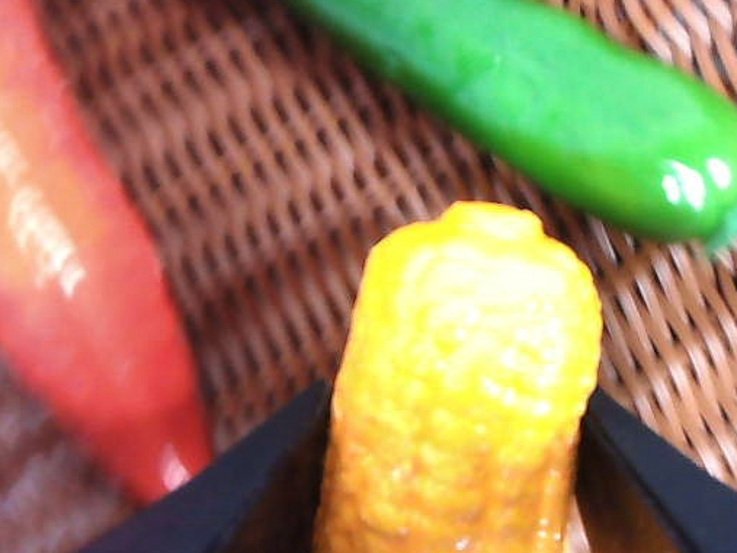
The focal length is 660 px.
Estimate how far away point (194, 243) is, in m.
0.146
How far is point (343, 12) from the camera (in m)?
0.127
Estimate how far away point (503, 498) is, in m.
0.087
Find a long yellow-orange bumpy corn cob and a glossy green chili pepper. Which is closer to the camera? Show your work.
Long yellow-orange bumpy corn cob: at (461, 396), depth ≈ 8.5 cm
Glossy green chili pepper: at (512, 67), depth ≈ 12.2 cm
Depths: 8.5 < 12.2
Closer to the camera: long yellow-orange bumpy corn cob
